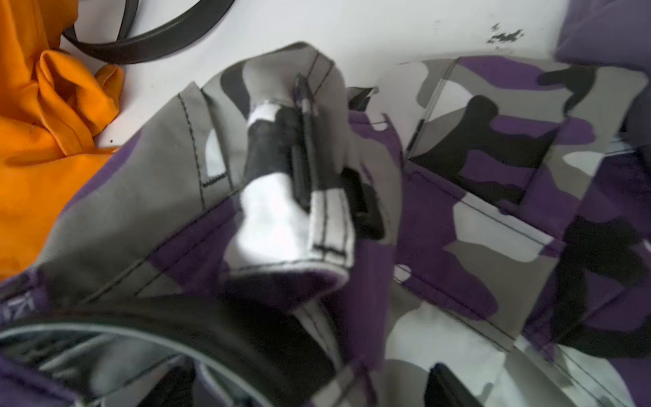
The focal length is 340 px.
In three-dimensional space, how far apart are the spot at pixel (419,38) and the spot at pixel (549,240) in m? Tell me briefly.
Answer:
Somewhere around 0.227 m.
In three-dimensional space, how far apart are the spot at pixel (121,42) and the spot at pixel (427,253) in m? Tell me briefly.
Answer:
Somewhere around 0.443 m.
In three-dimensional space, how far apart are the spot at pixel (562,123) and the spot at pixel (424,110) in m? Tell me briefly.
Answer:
Somewhere around 0.082 m.
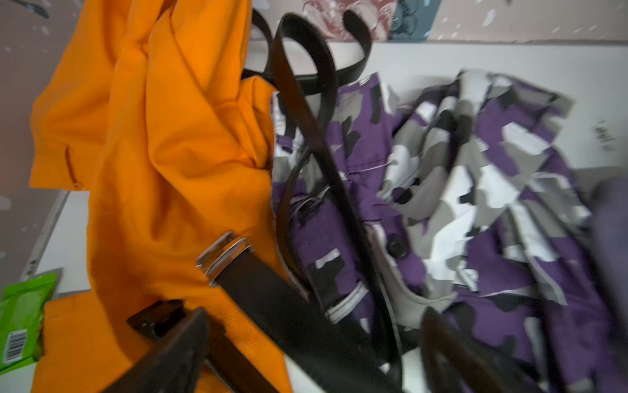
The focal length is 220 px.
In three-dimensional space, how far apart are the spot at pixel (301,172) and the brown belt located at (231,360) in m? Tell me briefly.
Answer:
Somewhere around 0.191 m.
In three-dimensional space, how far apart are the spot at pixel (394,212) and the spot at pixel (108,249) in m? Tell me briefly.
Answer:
Somewhere around 0.259 m.
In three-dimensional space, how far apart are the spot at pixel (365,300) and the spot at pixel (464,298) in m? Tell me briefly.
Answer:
Somewhere around 0.133 m.
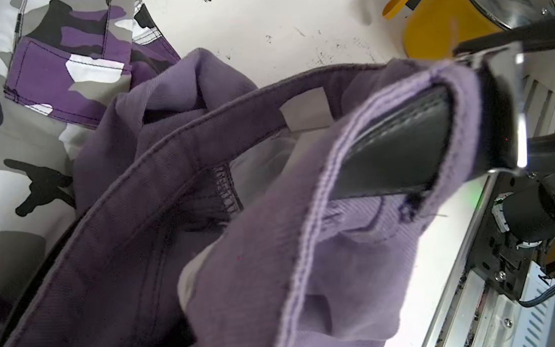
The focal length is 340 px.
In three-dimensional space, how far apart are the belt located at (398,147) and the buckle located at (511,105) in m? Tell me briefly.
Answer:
Somewhere around 0.043 m.
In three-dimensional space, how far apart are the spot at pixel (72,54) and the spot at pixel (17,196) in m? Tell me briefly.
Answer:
Somewhere around 0.150 m.
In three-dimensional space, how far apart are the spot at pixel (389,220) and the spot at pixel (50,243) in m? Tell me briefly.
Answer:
Somewhere around 0.225 m.
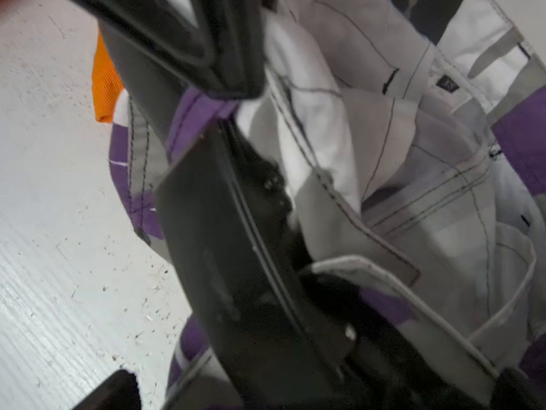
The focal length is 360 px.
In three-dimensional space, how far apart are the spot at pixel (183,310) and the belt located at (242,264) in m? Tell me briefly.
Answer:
Somewhere around 0.200 m.
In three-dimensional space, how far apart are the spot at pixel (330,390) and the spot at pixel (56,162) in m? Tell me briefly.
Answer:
Somewhere around 0.260 m.
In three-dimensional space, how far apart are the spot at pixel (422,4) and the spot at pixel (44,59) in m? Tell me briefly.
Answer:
Somewhere around 0.266 m.
